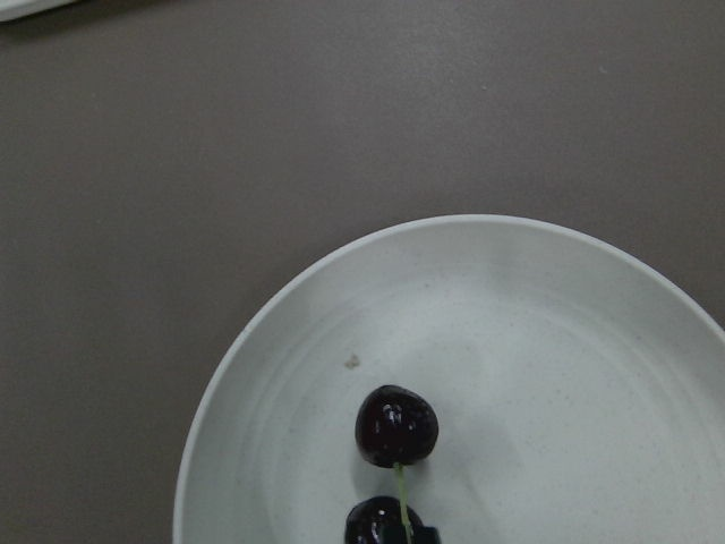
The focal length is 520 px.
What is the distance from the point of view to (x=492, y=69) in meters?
0.234

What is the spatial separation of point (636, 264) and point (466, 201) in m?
0.071

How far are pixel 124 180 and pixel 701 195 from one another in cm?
24.8

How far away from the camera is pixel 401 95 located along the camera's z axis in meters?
0.235

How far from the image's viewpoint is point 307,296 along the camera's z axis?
19.0 cm

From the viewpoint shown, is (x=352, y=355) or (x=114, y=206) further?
(x=114, y=206)

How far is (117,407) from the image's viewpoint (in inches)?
8.33

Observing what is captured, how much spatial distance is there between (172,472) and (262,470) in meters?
0.040

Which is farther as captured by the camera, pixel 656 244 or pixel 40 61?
pixel 40 61

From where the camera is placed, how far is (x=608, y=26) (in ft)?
0.769

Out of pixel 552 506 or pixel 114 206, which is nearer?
pixel 552 506

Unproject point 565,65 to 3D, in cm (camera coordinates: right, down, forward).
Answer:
(8.9, -9.1, 23.2)

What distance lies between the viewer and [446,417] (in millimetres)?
197

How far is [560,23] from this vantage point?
23.7cm

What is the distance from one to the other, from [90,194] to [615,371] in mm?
231

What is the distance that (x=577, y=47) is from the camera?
23.3cm

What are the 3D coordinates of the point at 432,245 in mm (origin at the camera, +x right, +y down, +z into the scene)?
(25, -9, 192)

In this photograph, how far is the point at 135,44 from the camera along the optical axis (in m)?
0.250

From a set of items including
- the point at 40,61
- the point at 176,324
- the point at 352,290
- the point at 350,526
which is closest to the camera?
the point at 350,526

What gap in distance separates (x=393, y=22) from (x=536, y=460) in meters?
0.198

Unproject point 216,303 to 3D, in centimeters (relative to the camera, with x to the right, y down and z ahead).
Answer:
(-6.1, 1.4, 21.9)

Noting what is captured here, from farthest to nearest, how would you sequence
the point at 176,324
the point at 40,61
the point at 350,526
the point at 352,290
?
the point at 40,61
the point at 176,324
the point at 352,290
the point at 350,526

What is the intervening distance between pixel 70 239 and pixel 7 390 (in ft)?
0.222
